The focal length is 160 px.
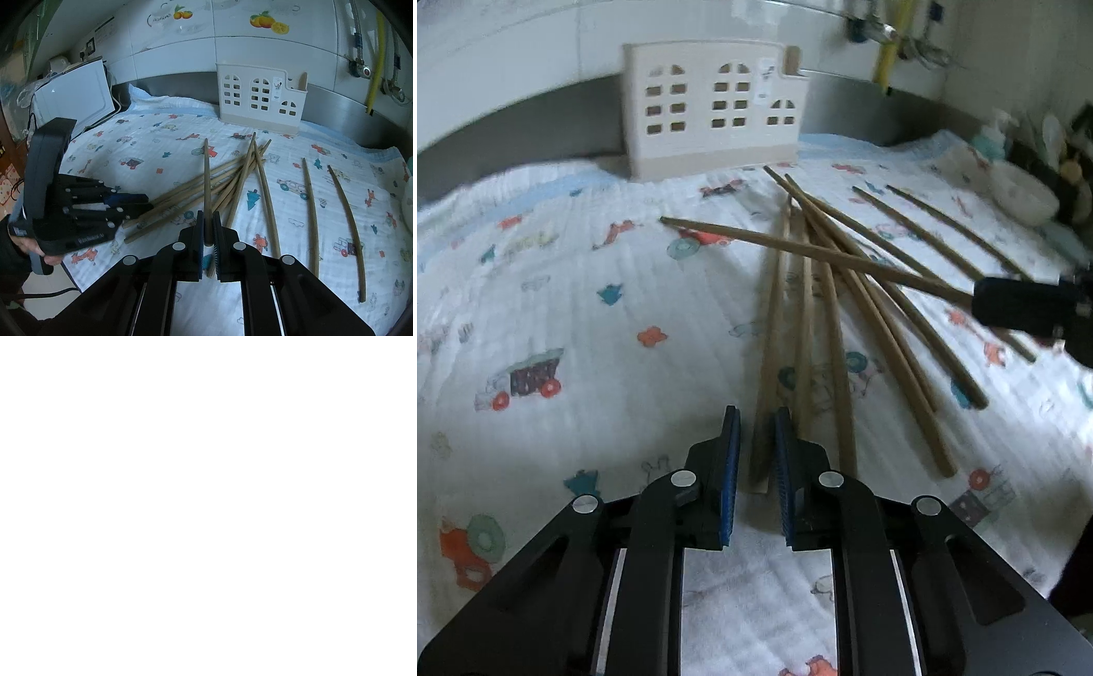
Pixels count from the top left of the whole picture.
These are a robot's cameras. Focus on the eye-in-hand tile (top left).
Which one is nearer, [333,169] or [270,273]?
[270,273]

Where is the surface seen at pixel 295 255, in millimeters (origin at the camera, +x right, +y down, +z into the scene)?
(96, 85, 136)

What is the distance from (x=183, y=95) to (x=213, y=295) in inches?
19.80

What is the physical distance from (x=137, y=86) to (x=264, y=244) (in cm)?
63.4

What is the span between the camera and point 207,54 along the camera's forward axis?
35.5 cm

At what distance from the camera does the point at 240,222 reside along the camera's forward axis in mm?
174

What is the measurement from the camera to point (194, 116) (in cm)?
40.0

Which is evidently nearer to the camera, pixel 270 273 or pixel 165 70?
pixel 270 273

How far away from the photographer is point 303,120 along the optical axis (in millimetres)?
346

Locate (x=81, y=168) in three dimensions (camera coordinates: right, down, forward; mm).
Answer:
(-285, -16, 281)

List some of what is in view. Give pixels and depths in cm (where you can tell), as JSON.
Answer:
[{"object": "white board", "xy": [75, 98]}, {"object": "tiled wall", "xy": [232, 49], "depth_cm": 32.0}]

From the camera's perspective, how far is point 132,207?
0.551ft

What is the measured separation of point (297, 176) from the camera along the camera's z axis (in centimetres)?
21.8

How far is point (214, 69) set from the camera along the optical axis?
1.256 ft

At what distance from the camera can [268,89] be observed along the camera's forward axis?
0.263 metres

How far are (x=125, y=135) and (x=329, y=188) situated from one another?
45.4 cm

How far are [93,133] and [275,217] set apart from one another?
0.543 m

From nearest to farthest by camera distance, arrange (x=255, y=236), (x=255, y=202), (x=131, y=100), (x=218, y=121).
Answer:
(x=255, y=236)
(x=255, y=202)
(x=218, y=121)
(x=131, y=100)
